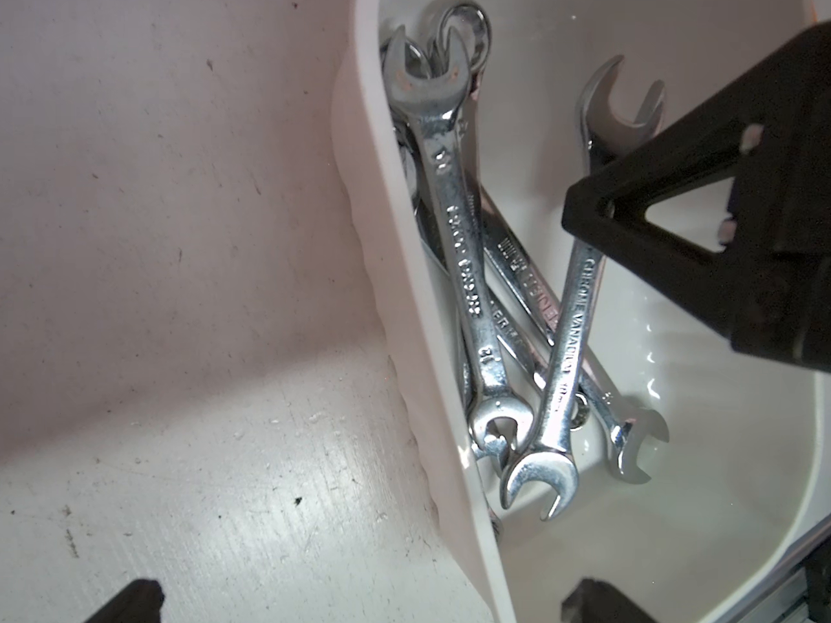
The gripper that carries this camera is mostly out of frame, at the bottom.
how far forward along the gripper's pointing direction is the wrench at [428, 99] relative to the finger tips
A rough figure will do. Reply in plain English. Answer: Roughly 11 centimeters.
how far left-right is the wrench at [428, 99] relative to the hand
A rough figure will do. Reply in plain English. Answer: Around 2 centimeters right.
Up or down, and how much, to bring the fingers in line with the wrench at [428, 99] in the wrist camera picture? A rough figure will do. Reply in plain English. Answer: Target offset 10 centimeters up.
